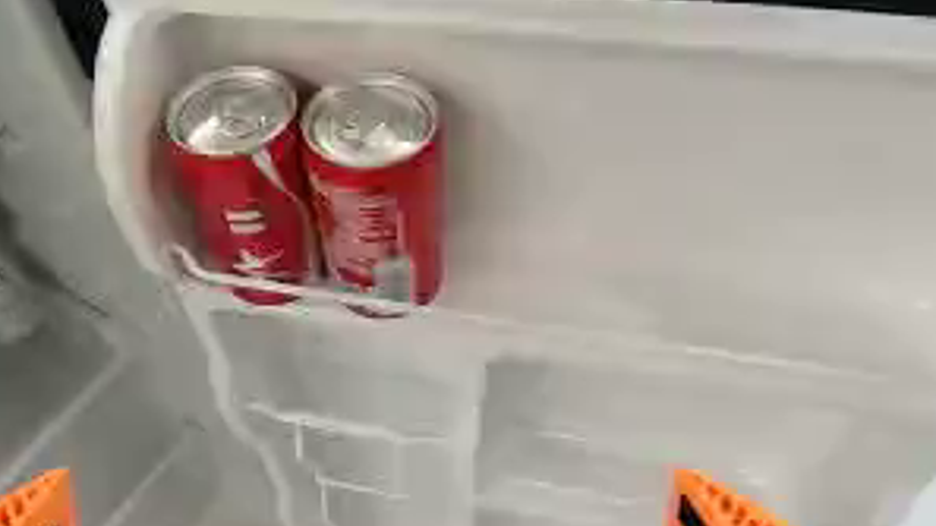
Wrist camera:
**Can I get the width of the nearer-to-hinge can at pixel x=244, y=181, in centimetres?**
5.3cm

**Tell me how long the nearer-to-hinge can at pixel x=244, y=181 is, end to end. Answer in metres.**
0.091m

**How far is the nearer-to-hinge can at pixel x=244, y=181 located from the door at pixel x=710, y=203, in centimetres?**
19.3cm

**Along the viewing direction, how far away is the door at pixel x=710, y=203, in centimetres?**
31.4cm

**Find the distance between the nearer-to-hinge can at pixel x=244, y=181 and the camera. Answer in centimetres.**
30.0cm

